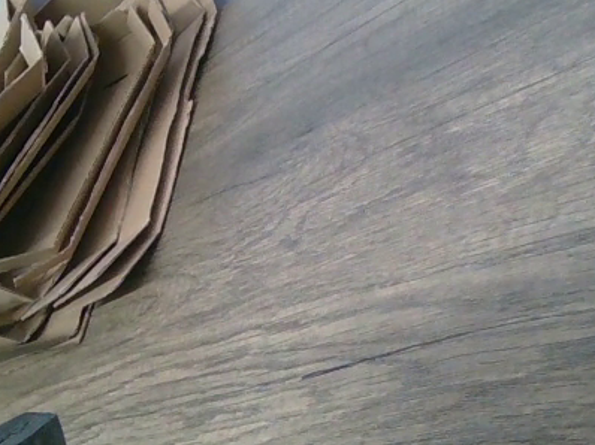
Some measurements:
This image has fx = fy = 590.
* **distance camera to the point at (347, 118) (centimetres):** 32.9
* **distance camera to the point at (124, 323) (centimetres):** 36.5
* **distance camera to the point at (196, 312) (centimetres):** 32.2
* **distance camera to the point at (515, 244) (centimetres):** 21.5
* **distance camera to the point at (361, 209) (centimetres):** 28.1
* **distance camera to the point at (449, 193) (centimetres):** 25.0
